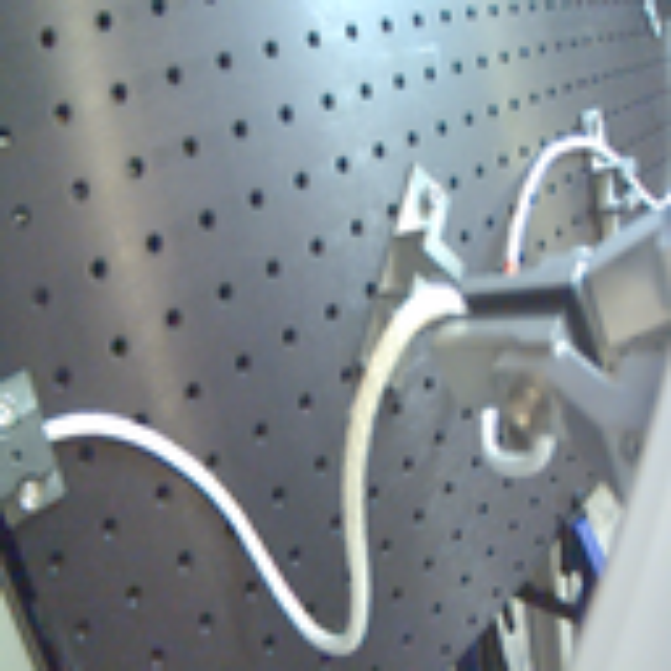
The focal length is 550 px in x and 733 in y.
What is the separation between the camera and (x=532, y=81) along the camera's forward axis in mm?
354

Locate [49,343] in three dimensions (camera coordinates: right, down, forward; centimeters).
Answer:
(-11.1, 0.1, 19.0)

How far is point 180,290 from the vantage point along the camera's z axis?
8.68 inches

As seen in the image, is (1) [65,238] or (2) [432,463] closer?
(1) [65,238]

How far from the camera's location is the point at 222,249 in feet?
0.758

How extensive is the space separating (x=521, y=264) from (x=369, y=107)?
5.37 inches

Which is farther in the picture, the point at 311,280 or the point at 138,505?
the point at 311,280

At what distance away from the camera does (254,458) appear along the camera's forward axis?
24.1 centimetres

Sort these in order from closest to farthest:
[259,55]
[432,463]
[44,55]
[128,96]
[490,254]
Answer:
[44,55] < [128,96] < [259,55] < [432,463] < [490,254]

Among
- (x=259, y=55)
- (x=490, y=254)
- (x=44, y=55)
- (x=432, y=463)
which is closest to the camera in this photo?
(x=44, y=55)

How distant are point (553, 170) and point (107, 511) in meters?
0.327

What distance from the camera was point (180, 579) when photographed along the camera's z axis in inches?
8.70

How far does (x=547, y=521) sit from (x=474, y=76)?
0.236 meters

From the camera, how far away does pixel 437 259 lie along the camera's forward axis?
0.863ft

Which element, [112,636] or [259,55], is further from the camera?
[259,55]

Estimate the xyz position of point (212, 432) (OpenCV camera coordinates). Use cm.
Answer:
(-5.5, 3.0, 22.9)

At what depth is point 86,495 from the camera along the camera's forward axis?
0.652 ft

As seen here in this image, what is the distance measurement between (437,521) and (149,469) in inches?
6.56

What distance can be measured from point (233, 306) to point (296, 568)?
0.098 metres

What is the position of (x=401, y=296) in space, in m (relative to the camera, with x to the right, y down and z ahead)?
(0.029, -0.016, 0.263)

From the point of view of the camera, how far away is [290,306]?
0.250 metres

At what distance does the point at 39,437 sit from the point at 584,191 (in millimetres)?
382

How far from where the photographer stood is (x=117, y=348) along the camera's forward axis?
0.712ft
